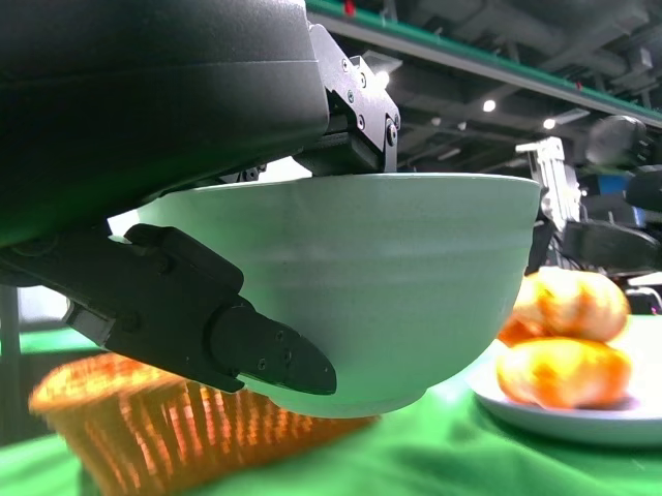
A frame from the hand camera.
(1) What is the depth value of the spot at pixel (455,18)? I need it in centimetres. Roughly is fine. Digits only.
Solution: 342
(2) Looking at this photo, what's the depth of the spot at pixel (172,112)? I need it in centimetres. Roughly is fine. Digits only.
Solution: 7
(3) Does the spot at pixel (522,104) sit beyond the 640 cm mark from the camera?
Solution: No
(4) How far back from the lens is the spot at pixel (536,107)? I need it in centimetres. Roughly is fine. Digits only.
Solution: 475
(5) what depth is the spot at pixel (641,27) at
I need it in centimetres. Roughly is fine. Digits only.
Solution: 376
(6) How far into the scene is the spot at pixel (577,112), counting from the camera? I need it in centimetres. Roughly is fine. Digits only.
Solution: 482
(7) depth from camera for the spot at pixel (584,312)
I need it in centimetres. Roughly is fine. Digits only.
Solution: 31
